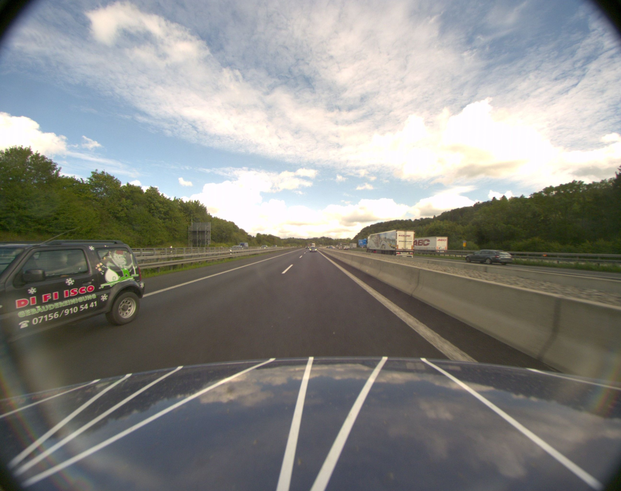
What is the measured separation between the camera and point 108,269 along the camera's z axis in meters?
4.30

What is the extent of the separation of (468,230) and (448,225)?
9.07 meters

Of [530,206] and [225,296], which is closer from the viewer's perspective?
[225,296]

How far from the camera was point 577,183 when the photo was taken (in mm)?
55843

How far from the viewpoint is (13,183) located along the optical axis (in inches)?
964

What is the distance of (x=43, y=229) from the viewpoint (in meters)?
26.8

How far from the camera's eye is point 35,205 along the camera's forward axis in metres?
24.8

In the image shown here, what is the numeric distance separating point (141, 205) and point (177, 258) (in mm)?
38526

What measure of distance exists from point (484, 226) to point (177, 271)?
87.8 metres

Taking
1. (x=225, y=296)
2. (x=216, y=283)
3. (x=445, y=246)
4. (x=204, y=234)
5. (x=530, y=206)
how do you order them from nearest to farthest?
(x=225, y=296) < (x=216, y=283) < (x=445, y=246) < (x=204, y=234) < (x=530, y=206)

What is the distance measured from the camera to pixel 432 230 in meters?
65.9

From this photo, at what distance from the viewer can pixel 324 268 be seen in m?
16.0

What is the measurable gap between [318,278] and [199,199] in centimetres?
6512

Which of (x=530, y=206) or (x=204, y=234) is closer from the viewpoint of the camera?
(x=204, y=234)

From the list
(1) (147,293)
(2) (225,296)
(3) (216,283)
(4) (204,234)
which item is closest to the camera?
(1) (147,293)

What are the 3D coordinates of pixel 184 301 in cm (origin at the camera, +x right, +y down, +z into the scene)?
(-406, 170, 697)

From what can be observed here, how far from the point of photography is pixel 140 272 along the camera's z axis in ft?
16.9

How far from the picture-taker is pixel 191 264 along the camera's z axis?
18282mm

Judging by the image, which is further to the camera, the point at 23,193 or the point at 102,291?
the point at 23,193

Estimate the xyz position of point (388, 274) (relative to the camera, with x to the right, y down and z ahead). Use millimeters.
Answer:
(3014, 1041, 8578)

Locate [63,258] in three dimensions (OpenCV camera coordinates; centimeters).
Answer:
(-413, 17, 363)

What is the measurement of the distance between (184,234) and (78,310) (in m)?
56.9

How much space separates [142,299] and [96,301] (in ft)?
4.12
